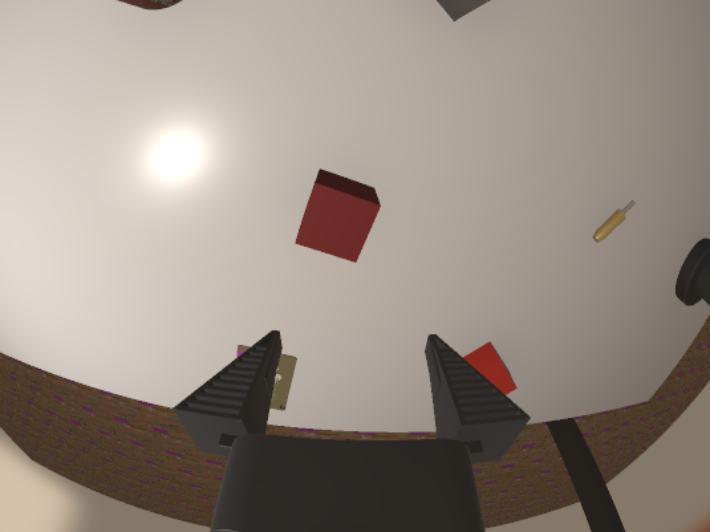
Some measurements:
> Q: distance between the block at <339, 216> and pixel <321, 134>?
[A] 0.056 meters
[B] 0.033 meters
[A] 0.056 meters
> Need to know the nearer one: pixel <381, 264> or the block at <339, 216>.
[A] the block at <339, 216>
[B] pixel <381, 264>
[A] the block at <339, 216>
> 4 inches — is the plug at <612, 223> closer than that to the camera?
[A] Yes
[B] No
[B] No
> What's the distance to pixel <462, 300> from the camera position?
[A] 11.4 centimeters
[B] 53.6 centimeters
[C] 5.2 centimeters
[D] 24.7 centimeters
[D] 24.7 centimeters
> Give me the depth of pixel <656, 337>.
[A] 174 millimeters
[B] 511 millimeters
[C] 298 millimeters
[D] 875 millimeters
[C] 298 millimeters
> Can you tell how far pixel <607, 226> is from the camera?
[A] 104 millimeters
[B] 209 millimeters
[B] 209 millimeters
